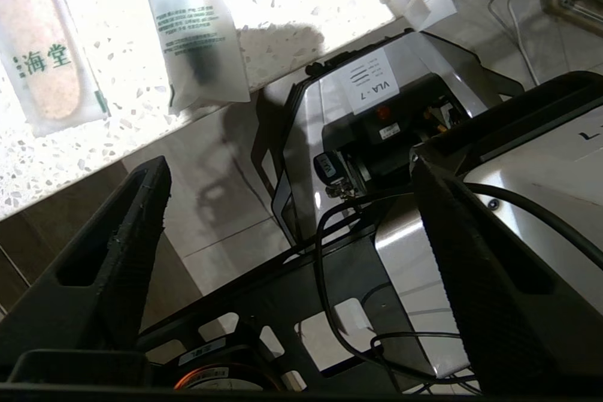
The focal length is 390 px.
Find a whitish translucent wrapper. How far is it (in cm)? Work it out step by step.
Location: (190, 10)
Opposite edges: (160, 43), (234, 27)
Apparent size = √((234 − 160)² + (43 − 27)²) = 76 px
Physical size ≈ 3.1 cm
Distance from the camera = focal length × physical size ÷ apparent size = 390 × 3.1 ÷ 76 = 15.9 cm
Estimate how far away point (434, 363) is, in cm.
30.5
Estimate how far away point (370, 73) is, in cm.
80.6
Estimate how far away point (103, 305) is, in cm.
7.9
